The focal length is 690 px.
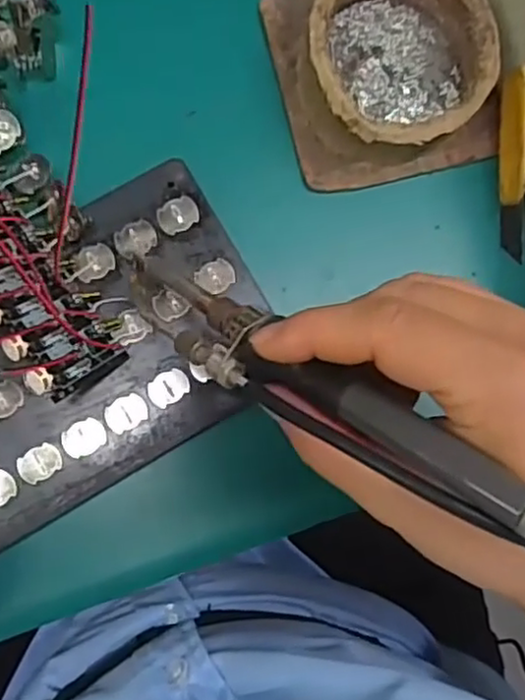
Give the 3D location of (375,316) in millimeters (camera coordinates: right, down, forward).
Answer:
(32, -10, 200)

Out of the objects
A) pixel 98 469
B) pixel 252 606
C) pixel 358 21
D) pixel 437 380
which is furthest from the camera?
pixel 252 606

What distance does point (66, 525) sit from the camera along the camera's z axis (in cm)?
31.5

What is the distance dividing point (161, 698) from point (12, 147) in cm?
24.2

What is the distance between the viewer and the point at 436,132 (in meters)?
0.303

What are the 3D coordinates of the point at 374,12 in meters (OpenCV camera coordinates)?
(0.052, -0.158, 0.337)

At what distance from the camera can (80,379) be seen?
0.912 ft

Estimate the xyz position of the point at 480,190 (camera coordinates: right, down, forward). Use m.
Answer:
(0.105, -0.076, 0.340)

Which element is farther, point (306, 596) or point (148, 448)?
point (306, 596)

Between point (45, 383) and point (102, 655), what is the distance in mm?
187

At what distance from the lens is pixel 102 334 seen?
29.1 cm

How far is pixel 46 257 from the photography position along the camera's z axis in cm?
29.0

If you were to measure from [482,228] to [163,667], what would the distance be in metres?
0.252

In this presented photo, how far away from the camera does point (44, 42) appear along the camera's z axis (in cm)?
31.8

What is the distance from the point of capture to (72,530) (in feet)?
1.037

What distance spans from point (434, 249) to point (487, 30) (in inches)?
3.74

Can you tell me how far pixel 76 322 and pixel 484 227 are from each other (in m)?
0.197

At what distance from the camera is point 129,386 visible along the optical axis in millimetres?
298

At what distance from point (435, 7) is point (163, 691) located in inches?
13.12

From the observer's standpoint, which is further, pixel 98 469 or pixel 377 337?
pixel 98 469

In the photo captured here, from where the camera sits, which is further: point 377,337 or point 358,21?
point 358,21

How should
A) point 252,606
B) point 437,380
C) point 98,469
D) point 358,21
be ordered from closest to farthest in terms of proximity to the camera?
point 437,380, point 98,469, point 358,21, point 252,606

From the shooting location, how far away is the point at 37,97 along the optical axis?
32.0cm
